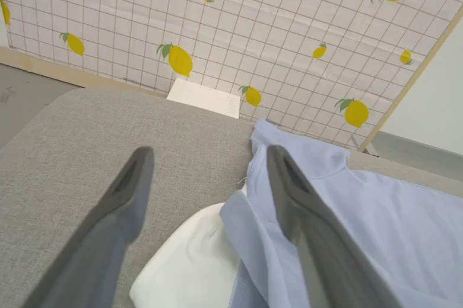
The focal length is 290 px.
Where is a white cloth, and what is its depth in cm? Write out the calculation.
Pixel: (181, 289)
Edge pixels: (146, 265), (231, 293)
Span in pixels = sqrt((231 - 146)^2 + (293 - 265)^2) = 89 px
True span ≈ 6.8 cm
Distance = focal length * true span / span in pixels = 290 * 6.8 / 89 = 22.2 cm
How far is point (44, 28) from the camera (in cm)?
85.9
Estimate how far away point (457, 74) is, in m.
0.93
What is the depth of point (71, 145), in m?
0.32
